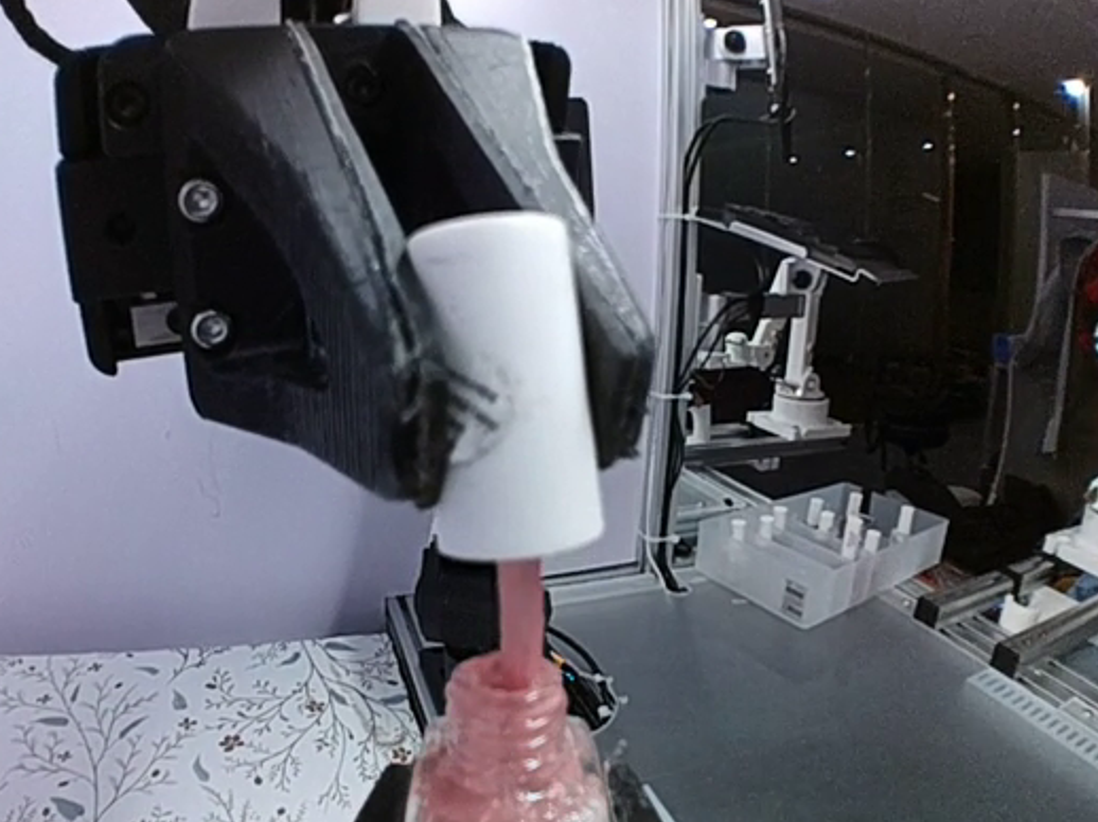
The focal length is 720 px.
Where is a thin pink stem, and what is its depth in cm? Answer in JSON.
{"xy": [516, 609], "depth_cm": 7.4}
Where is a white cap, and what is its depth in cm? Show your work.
Pixel: (507, 384)
Edges: (491, 214), (522, 560)
Apparent span = √((522 − 491)² + (560 − 214)²) = 347 px
Actual span ≈ 3.3 cm
Depth = focal length × actual span ÷ apparent span = 720 × 3.3 ÷ 347 = 6.8 cm
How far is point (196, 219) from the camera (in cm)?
10.2
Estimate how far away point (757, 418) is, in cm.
132.2
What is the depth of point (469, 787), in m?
0.067
